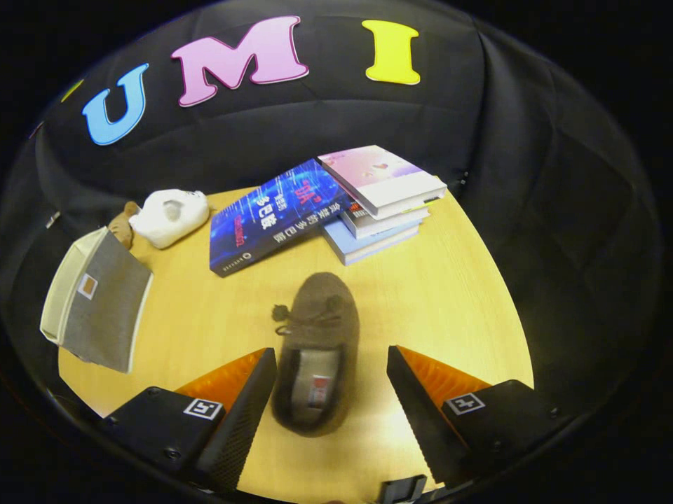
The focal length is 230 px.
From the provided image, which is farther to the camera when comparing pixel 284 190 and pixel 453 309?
pixel 284 190

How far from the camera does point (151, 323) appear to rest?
30.9 cm

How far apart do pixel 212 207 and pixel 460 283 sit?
0.611 meters

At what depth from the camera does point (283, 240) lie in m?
0.377

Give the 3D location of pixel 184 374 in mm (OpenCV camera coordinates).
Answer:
(-228, 207, 241)

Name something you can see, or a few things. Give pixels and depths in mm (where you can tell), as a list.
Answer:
- yellow wooden table (439, 308): 295 mm
- brown suede shoe (317, 344): 225 mm
- grey fabric storage box (94, 308)
- blue book (277, 213): 374 mm

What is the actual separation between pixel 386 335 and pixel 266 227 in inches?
10.27

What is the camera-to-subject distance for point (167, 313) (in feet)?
1.070

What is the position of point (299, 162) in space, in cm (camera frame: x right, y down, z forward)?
(-10.8, -30.8, 63.1)

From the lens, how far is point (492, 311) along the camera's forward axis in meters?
0.273

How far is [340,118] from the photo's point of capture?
21.21 inches

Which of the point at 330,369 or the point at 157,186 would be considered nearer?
the point at 330,369

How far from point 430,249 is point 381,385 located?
267 mm

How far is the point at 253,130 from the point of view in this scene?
52.3 centimetres

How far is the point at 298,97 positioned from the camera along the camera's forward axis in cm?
46.9

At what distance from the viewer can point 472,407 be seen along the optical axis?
55 mm

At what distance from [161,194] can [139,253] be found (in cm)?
21.7

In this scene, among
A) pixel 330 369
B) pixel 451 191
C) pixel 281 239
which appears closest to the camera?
pixel 330 369
